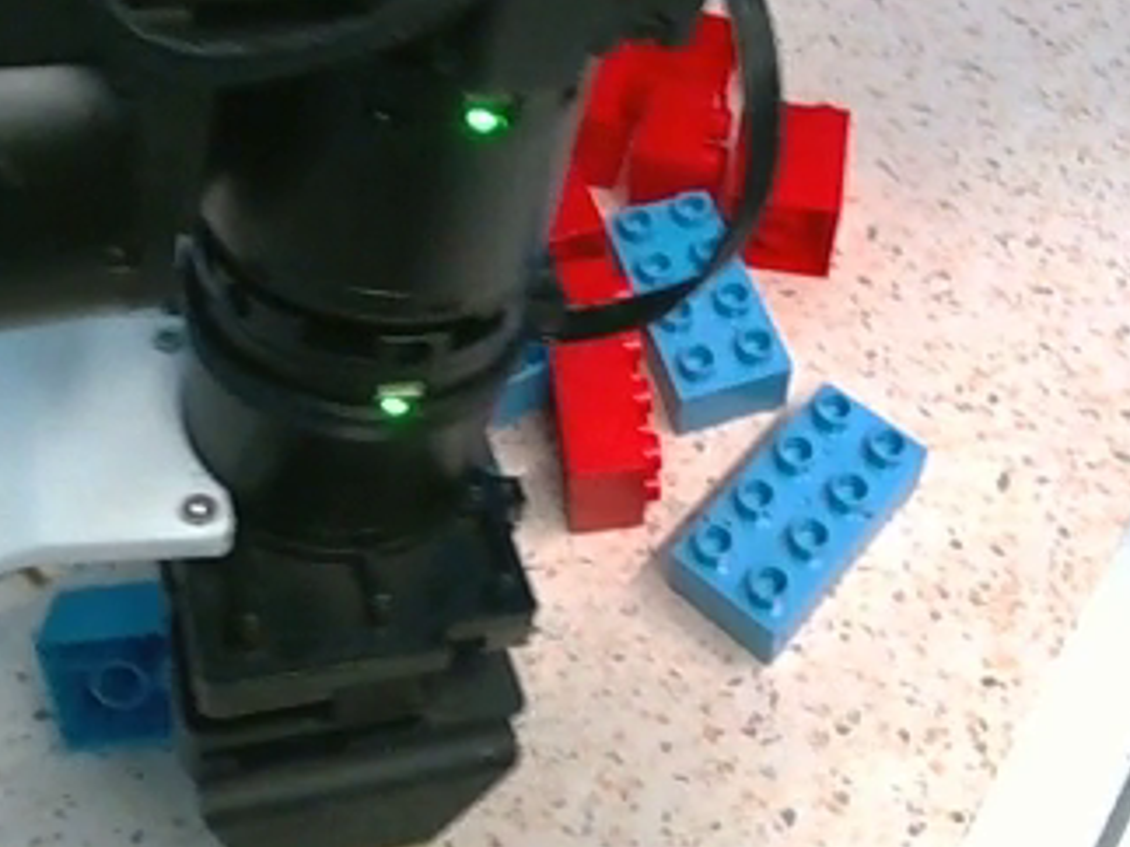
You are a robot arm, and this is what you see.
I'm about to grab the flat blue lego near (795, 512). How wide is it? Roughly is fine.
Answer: 3 cm.
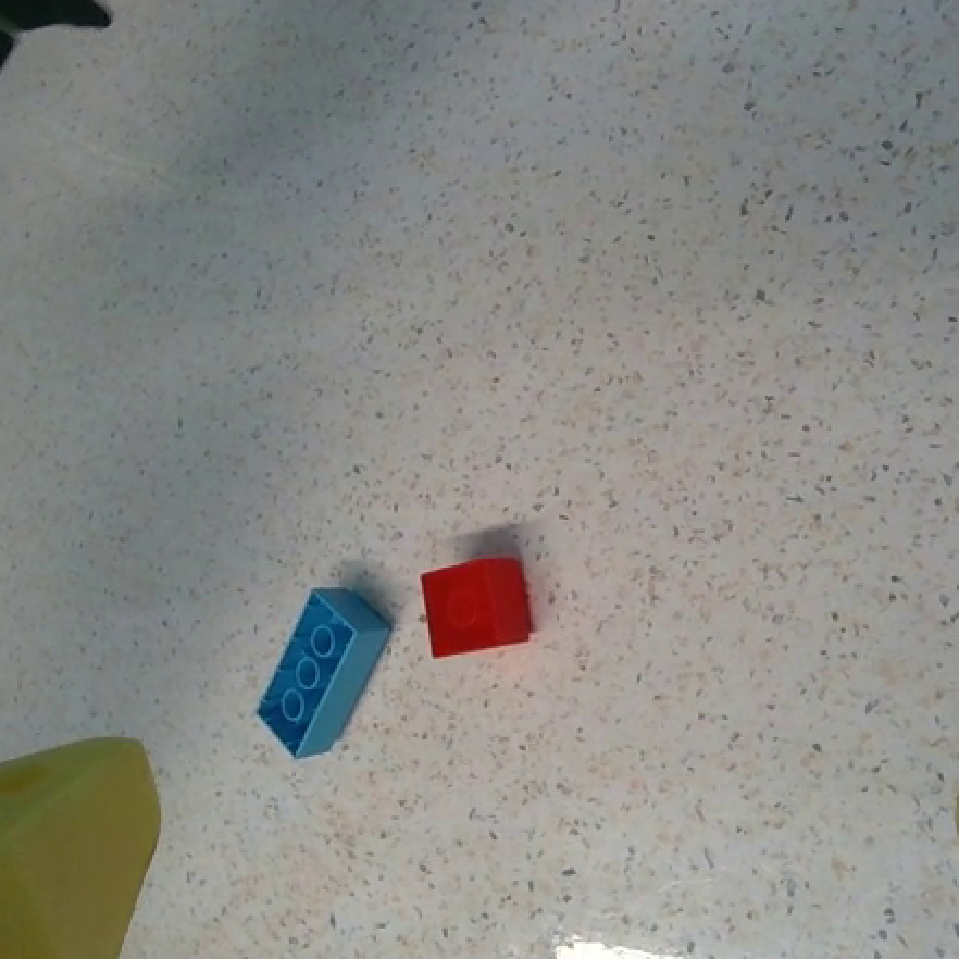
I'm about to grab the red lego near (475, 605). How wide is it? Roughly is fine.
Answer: 4 cm.
